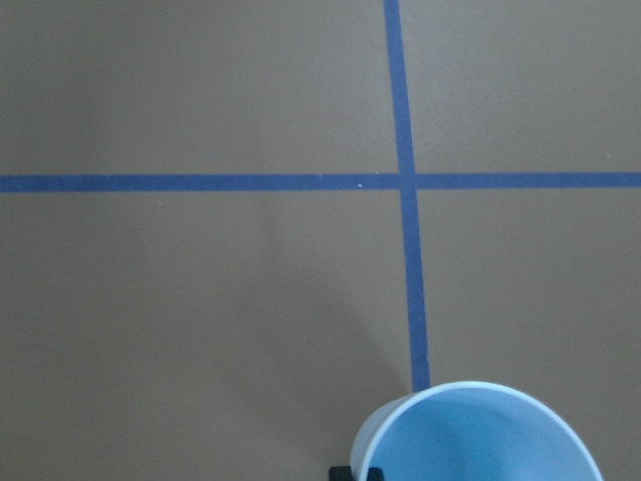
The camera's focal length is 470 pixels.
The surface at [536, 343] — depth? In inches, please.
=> 10.4 inches
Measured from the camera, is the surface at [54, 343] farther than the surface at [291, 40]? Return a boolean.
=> false
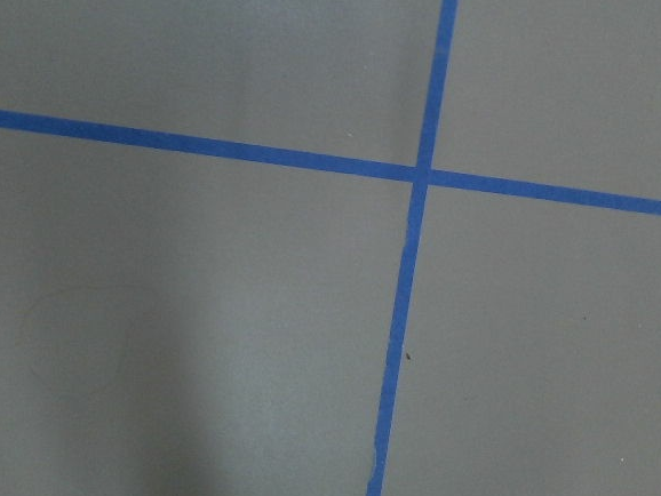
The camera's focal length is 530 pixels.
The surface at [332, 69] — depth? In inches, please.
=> 12.6 inches
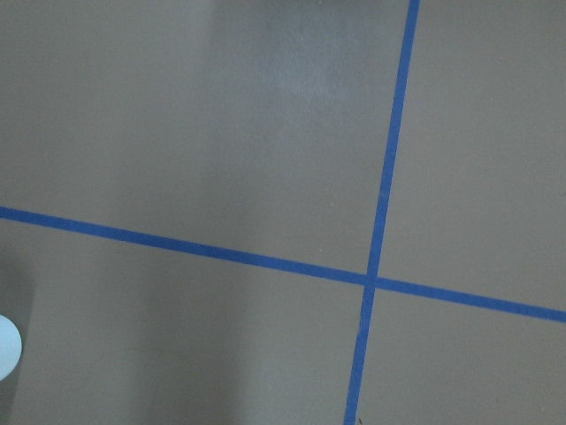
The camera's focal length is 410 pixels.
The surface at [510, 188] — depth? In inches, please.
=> 15.1 inches
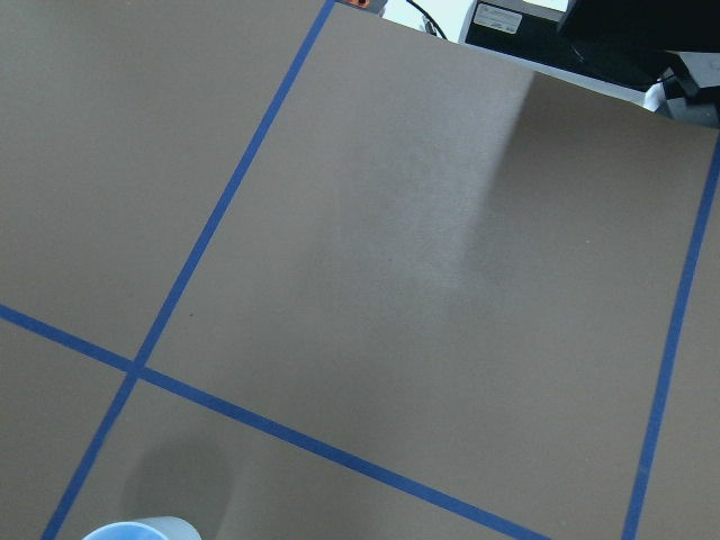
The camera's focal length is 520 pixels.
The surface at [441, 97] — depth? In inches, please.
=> 19.5 inches
